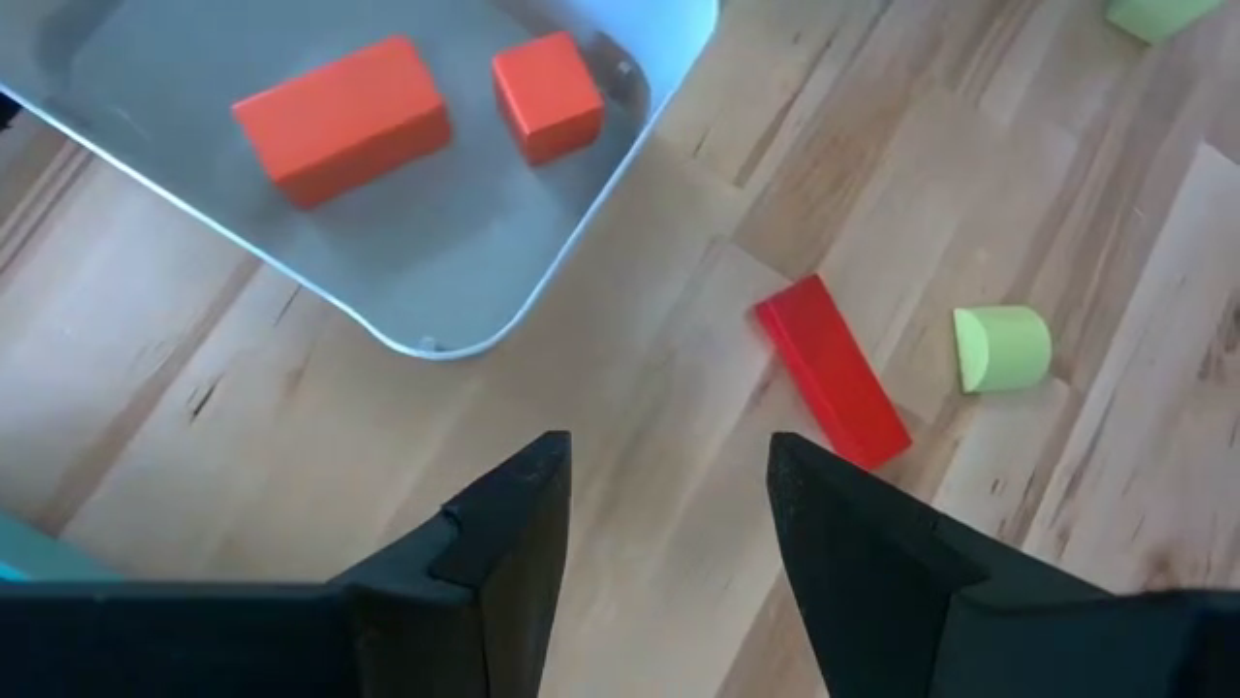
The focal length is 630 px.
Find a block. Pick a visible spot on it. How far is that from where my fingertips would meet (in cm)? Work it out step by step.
Where the fingertips would meet: at (682, 464), depth ≈ 11.0 cm
Block: at (351, 119), depth ≈ 20.1 cm
Ahead = object depth − fingertip depth = 20.1 − 11.0 = 9.1 cm
Right of the fingertips ≈ -9.8 cm
Down from the fingertips ≈ -9.5 cm
Straight-line distance = √(ahead² + right² + down²) = √(9.1² + (-9.8)² + (-9.5)²) = 16.4 cm
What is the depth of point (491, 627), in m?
0.062
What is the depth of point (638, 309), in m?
0.240
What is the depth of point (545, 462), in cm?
9.1
